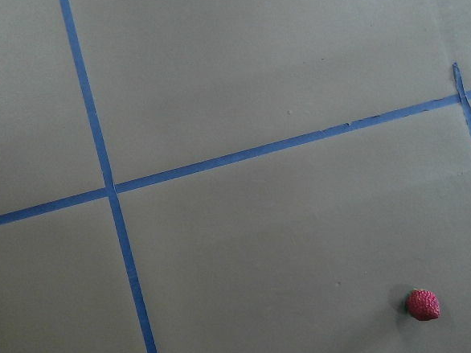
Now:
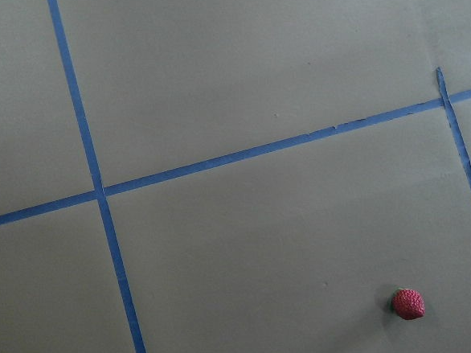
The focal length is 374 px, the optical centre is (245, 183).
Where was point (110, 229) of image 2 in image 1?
[121, 227]
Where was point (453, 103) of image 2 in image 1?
[470, 99]
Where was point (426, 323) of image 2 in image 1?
[441, 324]
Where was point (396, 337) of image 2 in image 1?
[410, 338]
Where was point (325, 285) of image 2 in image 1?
[339, 284]
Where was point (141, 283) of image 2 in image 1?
[152, 281]
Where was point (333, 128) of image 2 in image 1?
[346, 125]
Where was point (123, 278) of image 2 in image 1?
[134, 276]
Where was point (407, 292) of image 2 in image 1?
[422, 293]
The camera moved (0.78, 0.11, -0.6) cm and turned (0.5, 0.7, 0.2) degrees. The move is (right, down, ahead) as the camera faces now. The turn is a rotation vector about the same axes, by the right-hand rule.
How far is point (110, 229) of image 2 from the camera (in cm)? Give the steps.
Match in image 1: (121, 227)
Lens distortion: small
With the camera's turn undone = (121, 227) rotated by (-0.5, -0.7, -0.2) degrees = (116, 231)
Parallax in x = 116 − 110 = 6 px, too small to triangulate
Estimated depth ≈ 39.5 cm
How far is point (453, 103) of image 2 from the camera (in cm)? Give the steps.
Match in image 1: (470, 99)
Lens distortion: small
With the camera's turn undone = (470, 99) rotated by (-0.5, -0.7, -0.2) degrees = (463, 102)
Parallax in x = 463 − 453 = 10 px
Pixels from centre = 463 − 245 = 218 px
Depth = (focal length × move right − pixels from centre × move ahead) / parallax = (374 × 0.78 − 218 × (-0.6)) / 10 = (291.72 − (-130.8)) / 10 = 422.52 / 10 = 42.3 cm
